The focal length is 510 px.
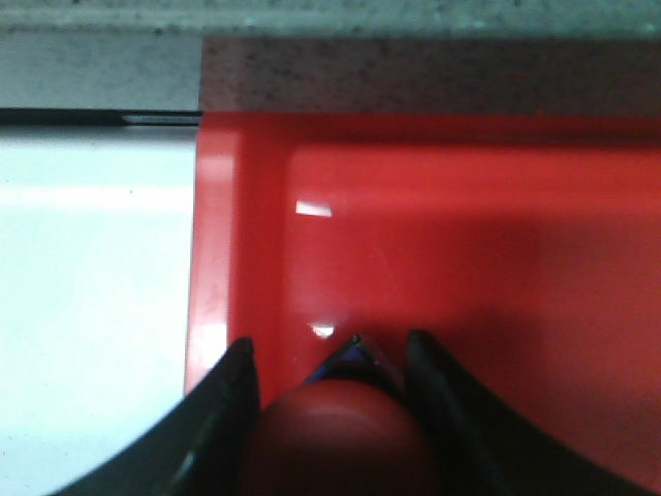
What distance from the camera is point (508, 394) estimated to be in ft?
0.554

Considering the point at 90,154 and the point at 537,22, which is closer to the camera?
the point at 537,22

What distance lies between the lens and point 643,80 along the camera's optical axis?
0.340 ft

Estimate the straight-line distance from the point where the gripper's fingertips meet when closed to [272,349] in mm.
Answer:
53

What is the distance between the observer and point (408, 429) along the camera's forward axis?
89 mm

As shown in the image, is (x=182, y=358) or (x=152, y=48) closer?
(x=152, y=48)

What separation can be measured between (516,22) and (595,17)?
0.013 meters

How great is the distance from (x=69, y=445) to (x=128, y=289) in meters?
0.055

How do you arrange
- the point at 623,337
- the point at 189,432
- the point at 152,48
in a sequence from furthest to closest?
the point at 623,337 > the point at 152,48 > the point at 189,432

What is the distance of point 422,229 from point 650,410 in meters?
0.094

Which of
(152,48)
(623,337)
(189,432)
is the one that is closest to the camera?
(189,432)

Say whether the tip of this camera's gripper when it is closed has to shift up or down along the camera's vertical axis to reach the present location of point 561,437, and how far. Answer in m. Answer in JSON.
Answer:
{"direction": "down", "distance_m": 0.034}

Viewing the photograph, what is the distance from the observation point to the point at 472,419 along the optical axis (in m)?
0.078

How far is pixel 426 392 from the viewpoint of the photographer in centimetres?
9.5

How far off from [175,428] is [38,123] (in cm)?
15.1

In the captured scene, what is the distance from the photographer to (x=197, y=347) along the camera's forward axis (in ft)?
0.468

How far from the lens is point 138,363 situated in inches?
6.88

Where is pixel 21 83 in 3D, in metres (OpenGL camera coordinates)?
(-0.073, 0.036, -0.122)

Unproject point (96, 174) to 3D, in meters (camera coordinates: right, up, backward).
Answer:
(-0.082, 0.022, -0.182)

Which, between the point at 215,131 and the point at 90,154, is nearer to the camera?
the point at 215,131

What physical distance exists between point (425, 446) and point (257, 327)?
0.079 meters

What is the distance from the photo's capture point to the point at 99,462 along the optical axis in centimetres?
17.2

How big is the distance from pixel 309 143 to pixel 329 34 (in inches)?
3.41

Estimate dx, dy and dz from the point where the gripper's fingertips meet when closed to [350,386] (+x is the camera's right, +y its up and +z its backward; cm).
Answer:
(0.1, 0.4, 2.3)

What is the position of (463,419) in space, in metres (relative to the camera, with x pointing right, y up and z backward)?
(0.021, -0.028, -0.078)

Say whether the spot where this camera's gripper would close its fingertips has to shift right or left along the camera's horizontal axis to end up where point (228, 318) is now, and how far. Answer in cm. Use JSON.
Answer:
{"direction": "left", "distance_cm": 3.1}

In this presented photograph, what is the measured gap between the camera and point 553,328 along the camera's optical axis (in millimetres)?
171
